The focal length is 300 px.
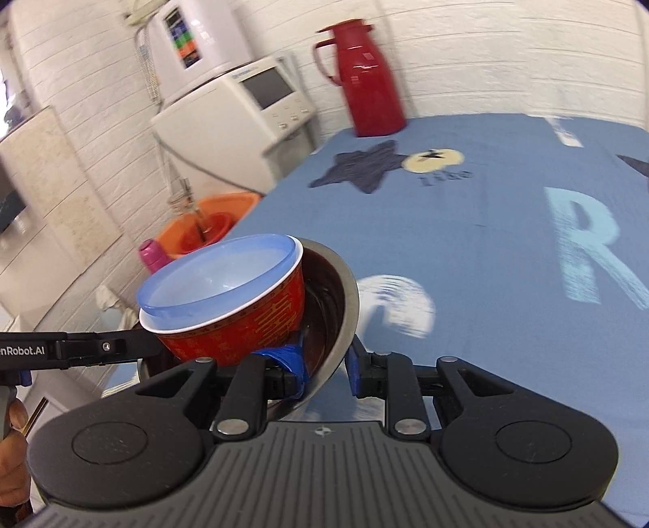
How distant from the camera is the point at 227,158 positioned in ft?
2.512

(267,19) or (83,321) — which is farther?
(83,321)

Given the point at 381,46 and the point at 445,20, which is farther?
the point at 381,46

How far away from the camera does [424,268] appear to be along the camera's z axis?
0.300 meters

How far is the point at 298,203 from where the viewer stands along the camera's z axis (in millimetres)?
512

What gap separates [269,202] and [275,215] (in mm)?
60

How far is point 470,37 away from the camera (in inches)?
19.04

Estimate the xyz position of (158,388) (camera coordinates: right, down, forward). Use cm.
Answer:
(-4.4, 3.3, 6.6)

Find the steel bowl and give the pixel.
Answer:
(339, 309)

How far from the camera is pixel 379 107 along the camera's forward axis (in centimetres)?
62.2

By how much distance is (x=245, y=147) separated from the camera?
28.10 inches

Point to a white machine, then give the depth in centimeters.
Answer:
(239, 110), 63.6 centimeters

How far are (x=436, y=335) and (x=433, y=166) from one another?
1.060 feet

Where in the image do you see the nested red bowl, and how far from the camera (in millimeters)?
[243, 321], 109 millimeters

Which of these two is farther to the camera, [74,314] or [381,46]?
[74,314]

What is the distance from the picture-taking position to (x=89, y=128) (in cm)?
66.4

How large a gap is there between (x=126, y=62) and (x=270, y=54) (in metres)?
0.543

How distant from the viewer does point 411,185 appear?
0.434 metres

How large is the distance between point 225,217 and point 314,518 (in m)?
0.904

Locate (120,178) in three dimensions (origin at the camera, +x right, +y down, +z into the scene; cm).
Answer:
(-67.1, -28.2, 79.6)
